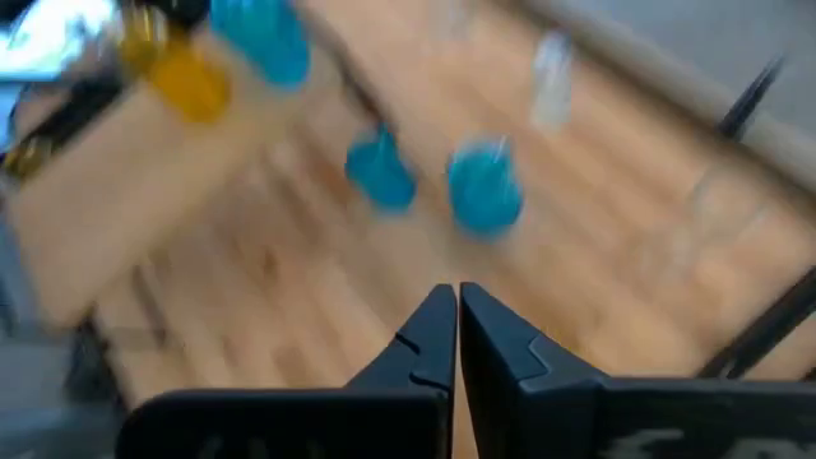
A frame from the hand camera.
- A vertical partition drawn in the image halfway between the blue vase at [378, 172] and the yellow vase at [157, 55] splits the picture in two. Which part holds the yellow vase at [157, 55]: right or left?
A) left B) right
- A
- To get the yellow vase at [157, 55] out of the picture by the shortest sideways route, do I slide it right or left?
A) right B) left
- B
